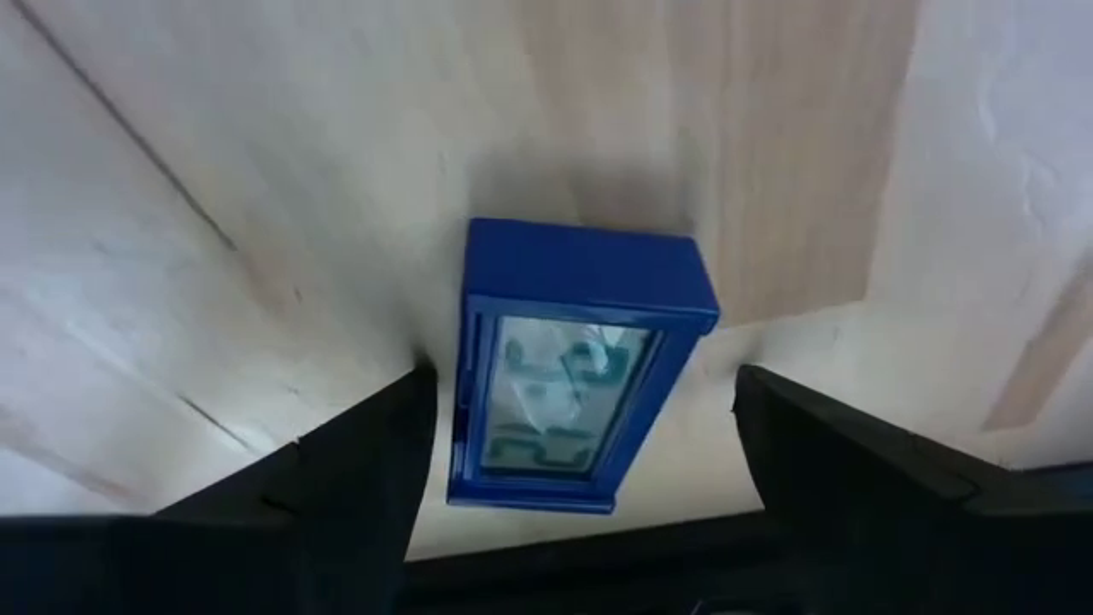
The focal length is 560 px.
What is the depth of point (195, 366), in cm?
11.0
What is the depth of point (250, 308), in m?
0.099
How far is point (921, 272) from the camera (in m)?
0.097
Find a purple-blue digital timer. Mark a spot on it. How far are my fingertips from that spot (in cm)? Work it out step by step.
Where the fingertips would meet: at (597, 397), depth ≈ 10.9 cm
Purple-blue digital timer: at (590, 301), depth ≈ 7.7 cm
Forward = object depth − fingertip depth = 7.7 − 10.9 = -3.2 cm
Right of the fingertips ≈ -0.4 cm
Down from the fingertips ≈ -1.9 cm
Straight-line distance = √(forward² + right² + down²) = √((-3.2)² + (-0.4)² + (-1.9)²) = 3.7 cm
